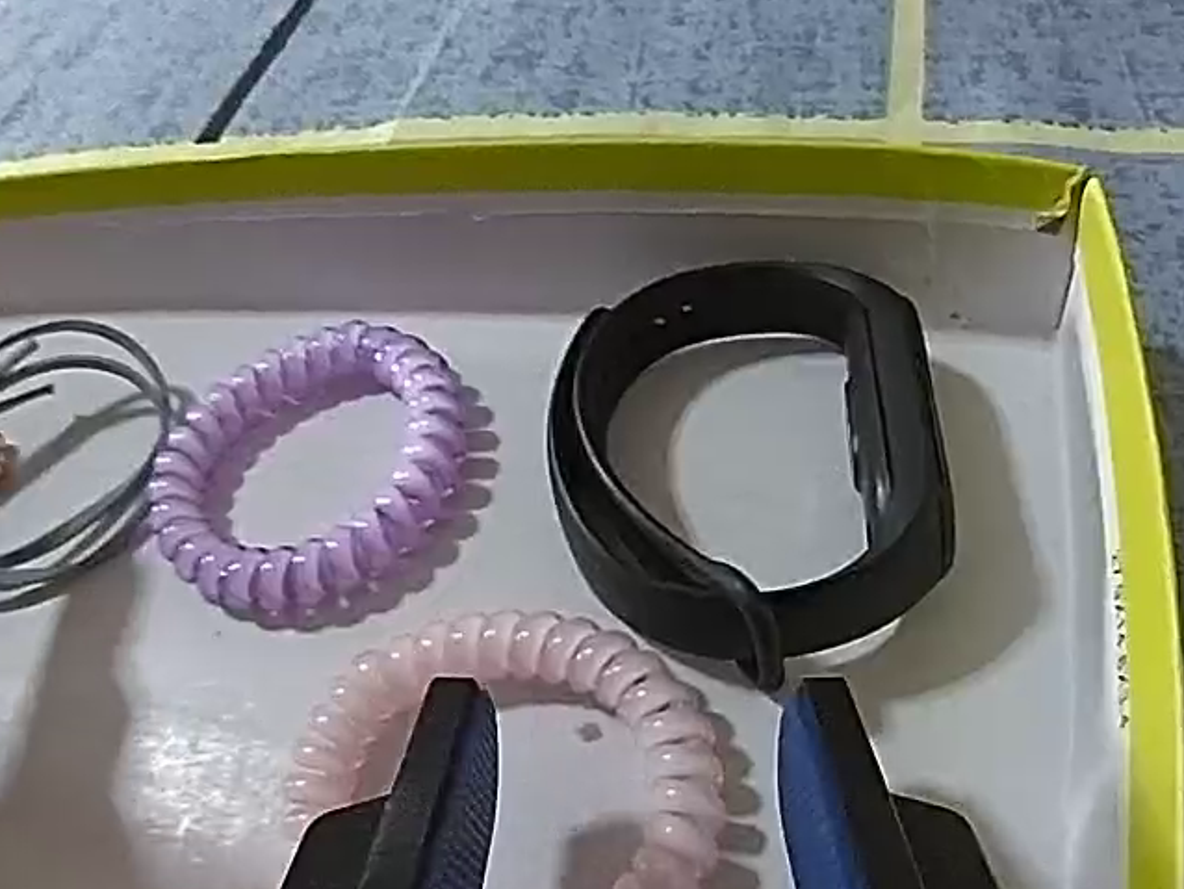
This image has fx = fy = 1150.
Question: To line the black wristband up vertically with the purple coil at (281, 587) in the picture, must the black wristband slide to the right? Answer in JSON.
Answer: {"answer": "no"}

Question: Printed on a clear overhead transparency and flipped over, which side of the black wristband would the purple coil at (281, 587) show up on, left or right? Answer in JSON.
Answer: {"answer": "right"}

